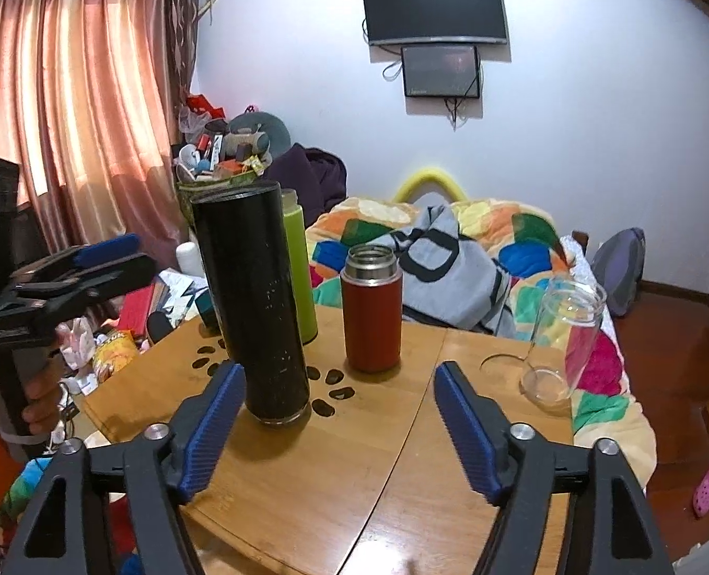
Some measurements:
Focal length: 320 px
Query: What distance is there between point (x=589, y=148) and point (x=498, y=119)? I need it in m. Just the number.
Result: 0.53
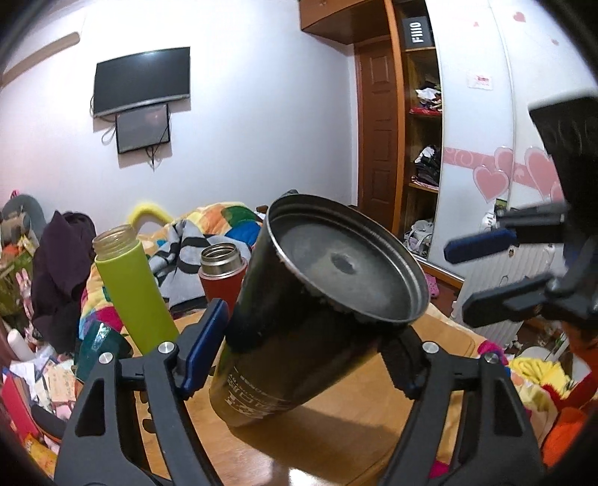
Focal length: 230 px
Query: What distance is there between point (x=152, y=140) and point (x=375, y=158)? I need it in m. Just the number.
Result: 2.08
